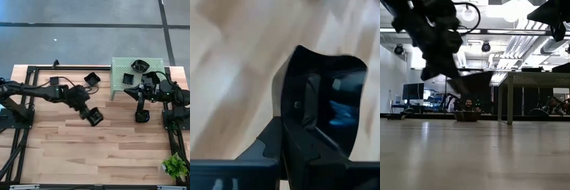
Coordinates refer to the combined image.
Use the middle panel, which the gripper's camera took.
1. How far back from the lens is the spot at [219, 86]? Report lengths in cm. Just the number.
19
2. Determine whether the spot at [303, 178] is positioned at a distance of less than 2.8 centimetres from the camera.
no
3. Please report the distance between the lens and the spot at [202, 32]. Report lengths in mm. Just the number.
190
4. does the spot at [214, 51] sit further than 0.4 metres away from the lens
no
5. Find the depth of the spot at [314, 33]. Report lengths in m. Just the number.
0.29
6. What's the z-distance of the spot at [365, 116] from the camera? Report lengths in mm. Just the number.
335
